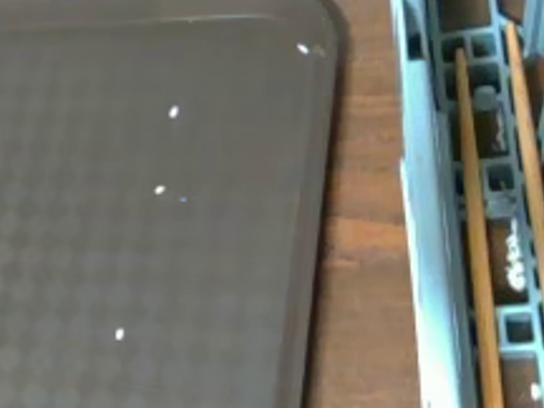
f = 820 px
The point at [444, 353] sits 253 mm from the camera.
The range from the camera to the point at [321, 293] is 375 mm.
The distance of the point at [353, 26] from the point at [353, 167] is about 79 mm.
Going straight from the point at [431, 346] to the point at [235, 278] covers 146 mm.
